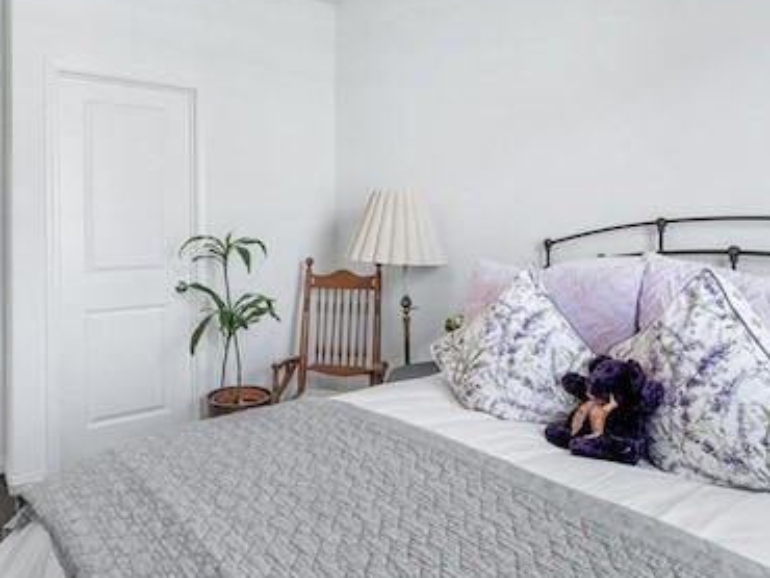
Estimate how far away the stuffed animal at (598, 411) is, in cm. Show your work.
Edges: (544, 429), (648, 455)
Real size: about 24.3 cm
Apparent size = sqrt((648 - 544)^2 + (455 - 429)^2) = 107 px
Focal length: about 600 px
Depth = focal length * real size / apparent size = 600 * 24.3 / 107 = 136.3 cm
